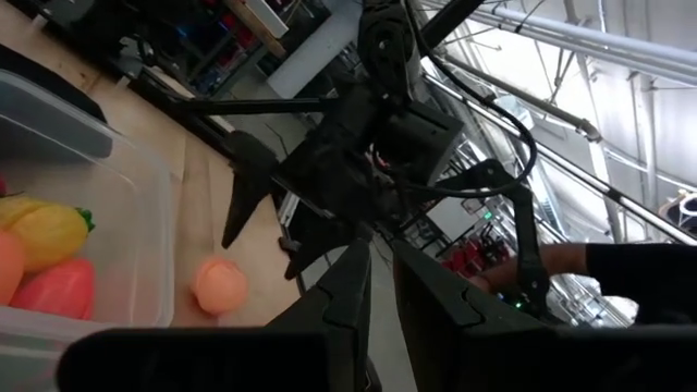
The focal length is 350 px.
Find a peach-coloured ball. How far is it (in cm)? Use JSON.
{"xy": [221, 286], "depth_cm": 34.7}
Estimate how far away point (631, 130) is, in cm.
369.5
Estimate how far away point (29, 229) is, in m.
0.196
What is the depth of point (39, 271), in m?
0.200
